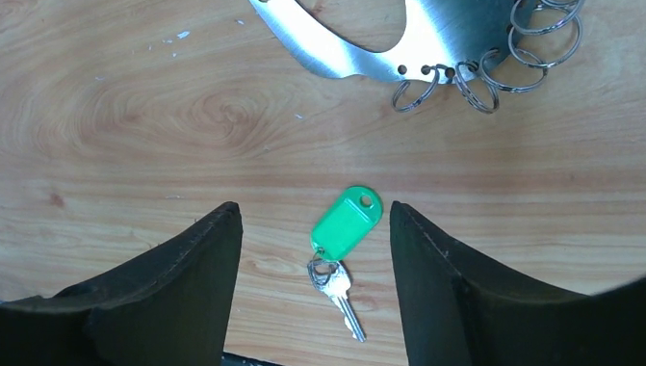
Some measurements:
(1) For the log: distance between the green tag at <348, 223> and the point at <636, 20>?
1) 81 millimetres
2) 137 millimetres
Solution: 2)
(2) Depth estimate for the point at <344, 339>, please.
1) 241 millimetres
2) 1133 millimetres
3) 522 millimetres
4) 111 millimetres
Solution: 1)
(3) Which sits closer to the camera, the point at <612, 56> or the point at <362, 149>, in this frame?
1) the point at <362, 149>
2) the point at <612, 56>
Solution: 2)
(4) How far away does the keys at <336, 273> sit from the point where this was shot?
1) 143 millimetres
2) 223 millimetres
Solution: 2)
